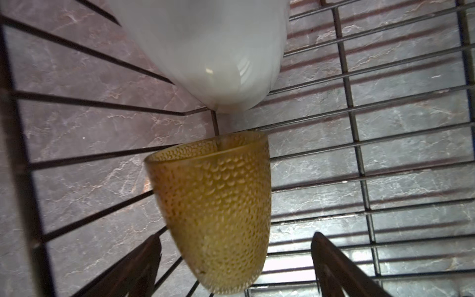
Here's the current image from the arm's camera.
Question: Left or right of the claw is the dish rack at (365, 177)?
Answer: I'm going with right.

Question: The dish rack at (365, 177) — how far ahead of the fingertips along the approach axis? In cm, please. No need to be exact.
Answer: 6 centimetres forward.

